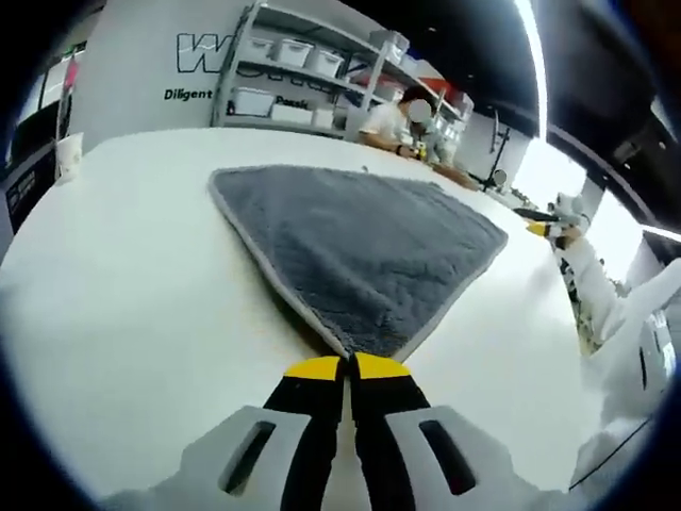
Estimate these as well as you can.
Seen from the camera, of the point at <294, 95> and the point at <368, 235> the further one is the point at <294, 95>.
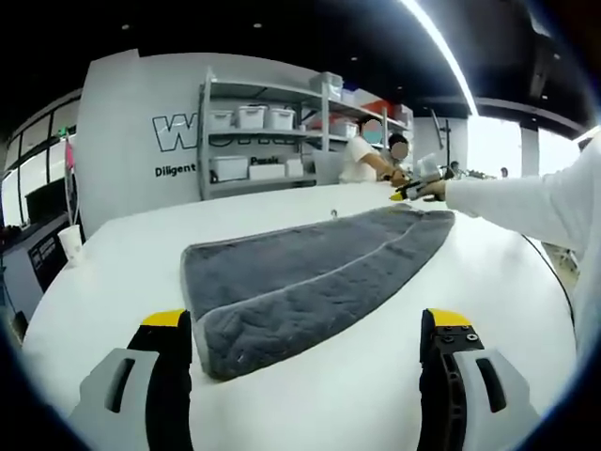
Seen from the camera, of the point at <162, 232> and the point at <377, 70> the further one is the point at <377, 70>.
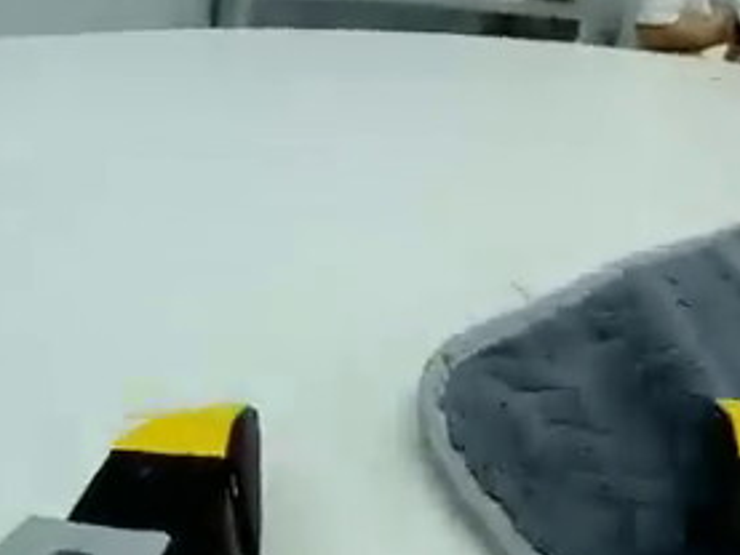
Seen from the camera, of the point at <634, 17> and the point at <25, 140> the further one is the point at <634, 17>.
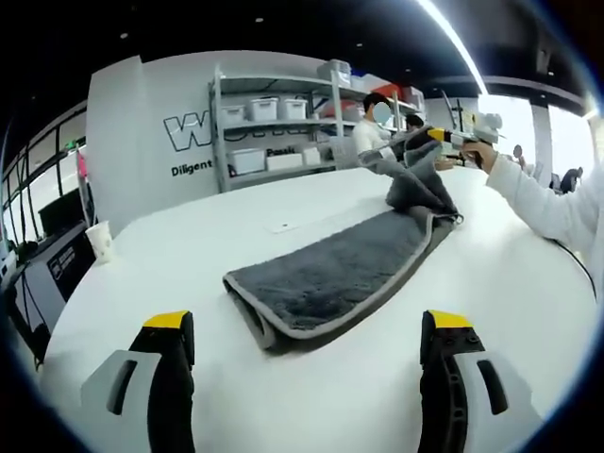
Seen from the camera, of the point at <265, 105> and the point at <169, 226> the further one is the point at <265, 105>.
